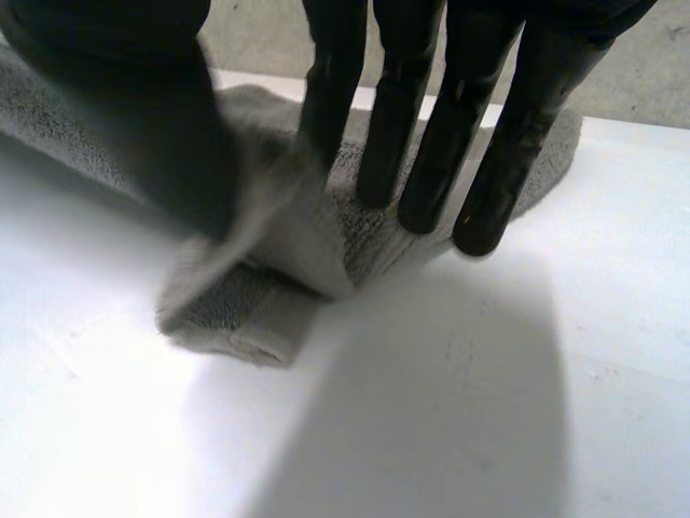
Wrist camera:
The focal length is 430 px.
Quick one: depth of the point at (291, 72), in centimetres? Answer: I'd estimate 70.4 cm.
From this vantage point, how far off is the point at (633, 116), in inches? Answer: The point at (633, 116) sits about 21.8 in away.
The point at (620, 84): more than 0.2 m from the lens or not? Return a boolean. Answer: true
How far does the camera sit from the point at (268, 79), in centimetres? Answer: It's 70.1 cm away.
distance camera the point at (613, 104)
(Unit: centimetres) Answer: It's 55.7 cm away.
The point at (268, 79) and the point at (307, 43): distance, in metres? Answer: Approximately 0.085 m.
